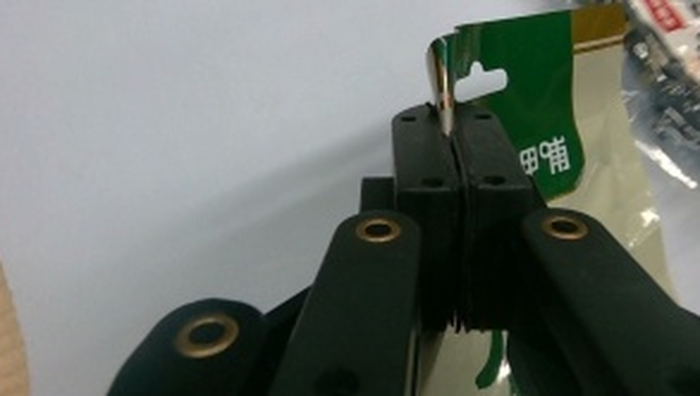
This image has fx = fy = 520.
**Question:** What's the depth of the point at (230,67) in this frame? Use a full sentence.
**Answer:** The distance from the camera to the point at (230,67) is 21.7 cm.

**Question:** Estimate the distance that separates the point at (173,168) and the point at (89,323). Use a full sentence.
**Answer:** The point at (173,168) and the point at (89,323) are 5.8 cm apart.

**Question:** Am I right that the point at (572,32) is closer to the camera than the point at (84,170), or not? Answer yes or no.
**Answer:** Yes

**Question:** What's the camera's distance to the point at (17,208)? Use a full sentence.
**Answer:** The point at (17,208) has a depth from the camera of 19.2 cm.

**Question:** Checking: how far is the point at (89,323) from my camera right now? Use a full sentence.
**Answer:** Measured from the camera, the point at (89,323) is 17.6 cm away.

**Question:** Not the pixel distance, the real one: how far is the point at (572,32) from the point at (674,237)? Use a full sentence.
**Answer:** Between the point at (572,32) and the point at (674,237), the distance is 11.6 cm.

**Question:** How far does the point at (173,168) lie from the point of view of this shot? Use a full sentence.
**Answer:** The picture puts the point at (173,168) at a depth of 19.8 cm.

